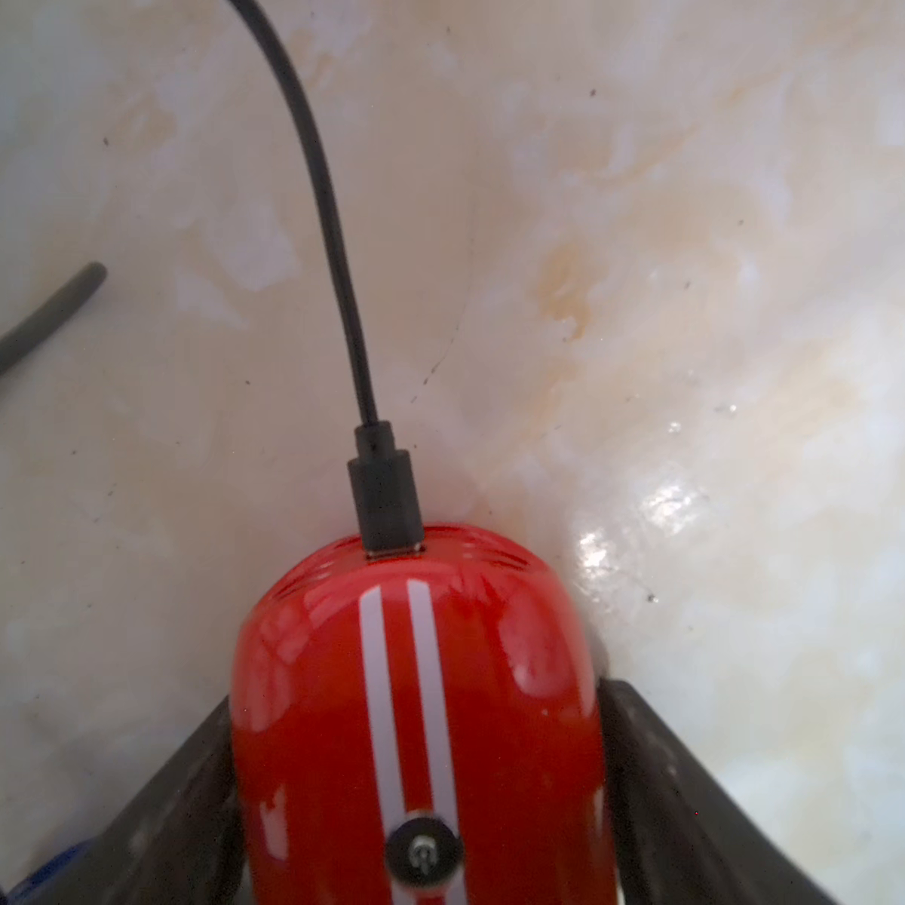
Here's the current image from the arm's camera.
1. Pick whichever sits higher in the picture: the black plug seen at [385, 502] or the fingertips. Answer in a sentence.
In the picture, the black plug seen at [385, 502] appears higher than the fingertips.
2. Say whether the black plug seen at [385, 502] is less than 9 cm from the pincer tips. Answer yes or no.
Yes
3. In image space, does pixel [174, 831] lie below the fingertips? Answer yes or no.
Yes.
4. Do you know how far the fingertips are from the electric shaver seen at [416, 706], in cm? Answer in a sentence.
The straight-line distance between the gripper tips and the electric shaver seen at [416, 706] is 3.2 cm.
